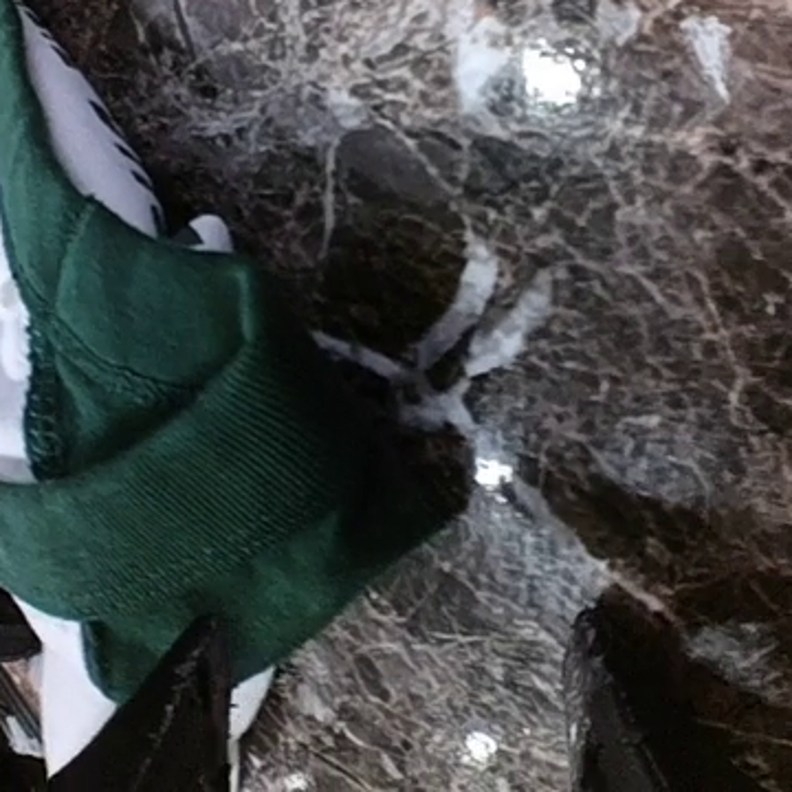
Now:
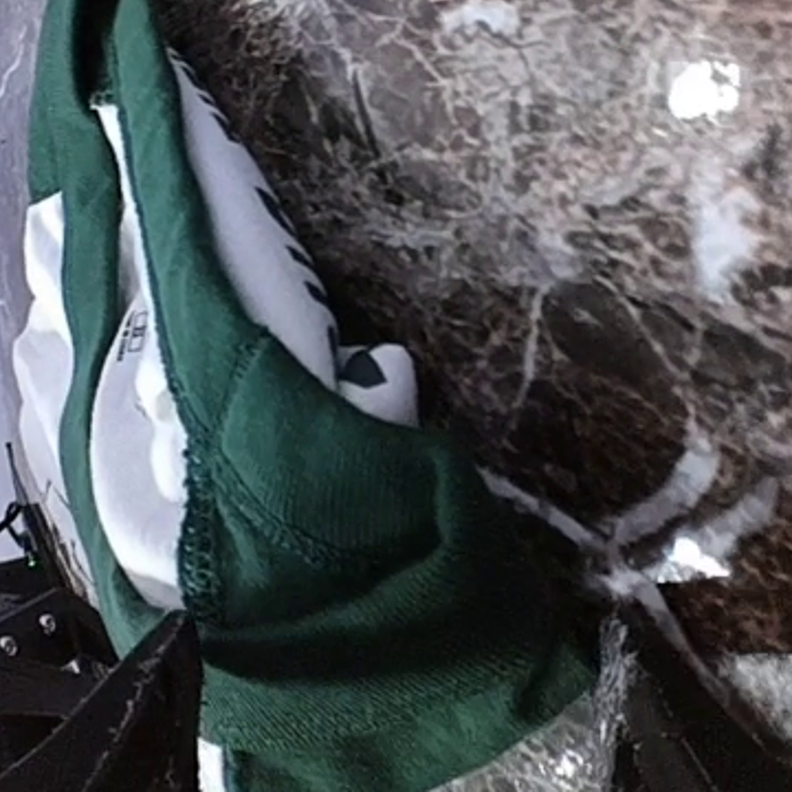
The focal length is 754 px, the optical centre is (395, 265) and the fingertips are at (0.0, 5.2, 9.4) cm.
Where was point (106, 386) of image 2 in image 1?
out of view
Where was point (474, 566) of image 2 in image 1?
[277, 361]
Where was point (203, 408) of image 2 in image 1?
[41, 281]
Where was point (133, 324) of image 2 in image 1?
out of view
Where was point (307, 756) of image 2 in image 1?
[158, 620]
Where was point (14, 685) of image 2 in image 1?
out of view
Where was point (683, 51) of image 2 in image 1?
out of view
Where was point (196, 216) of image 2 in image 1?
[34, 120]
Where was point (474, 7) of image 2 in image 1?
out of view
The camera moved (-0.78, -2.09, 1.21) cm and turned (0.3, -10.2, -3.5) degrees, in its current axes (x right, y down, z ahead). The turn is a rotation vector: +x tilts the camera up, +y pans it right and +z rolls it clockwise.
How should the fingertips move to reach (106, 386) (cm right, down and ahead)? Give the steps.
Same point in image 1: out of view, so can't triangulate
Estimated depth ~ 14.8 cm
Right of the camera ~ -6.0 cm
Down from the camera ~ 2.5 cm
From the fingertips = (right, down, depth) - fingertips = (-6.0, 2.5, 14.8) - (0.0, 5.2, 9.4) = (-6.0, -2.7, 5.4) cm
Would the fingertips close on that exact spot? no
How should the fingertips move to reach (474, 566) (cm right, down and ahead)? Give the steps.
Same point in image 1: (277, 361)
Lens distortion: too large to triangulate
Estimated depth ~ 8.9 cm
Right of the camera ~ 1.0 cm
Down from the camera ~ 3.8 cm
From the fingertips = (right, down, depth) - fingertips = (1.0, 3.8, 8.9) - (0.0, 5.2, 9.4) = (1.0, -1.4, -0.5) cm
Would the fingertips close on that exact spot? maybe
